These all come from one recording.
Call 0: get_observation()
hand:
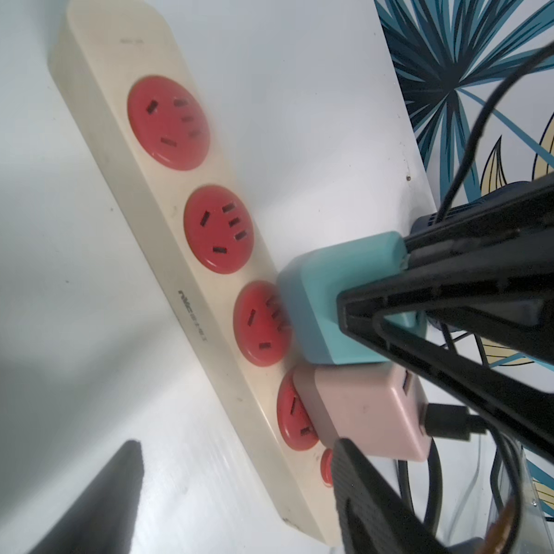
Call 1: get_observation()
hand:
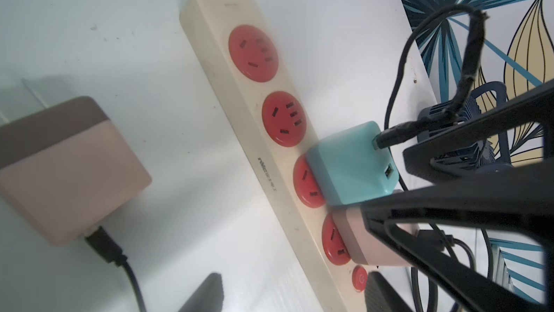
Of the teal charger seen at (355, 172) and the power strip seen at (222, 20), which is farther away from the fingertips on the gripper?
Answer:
The power strip.
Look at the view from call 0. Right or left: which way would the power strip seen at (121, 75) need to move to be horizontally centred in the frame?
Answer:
Right.
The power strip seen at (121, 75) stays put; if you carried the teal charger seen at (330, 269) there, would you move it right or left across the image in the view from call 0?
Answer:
Left.
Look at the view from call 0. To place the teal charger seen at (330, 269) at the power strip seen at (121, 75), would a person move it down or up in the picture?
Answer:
Up.
